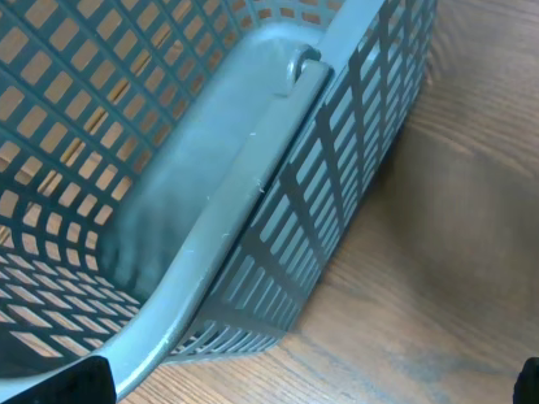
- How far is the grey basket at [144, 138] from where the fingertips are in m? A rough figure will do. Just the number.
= 0.41
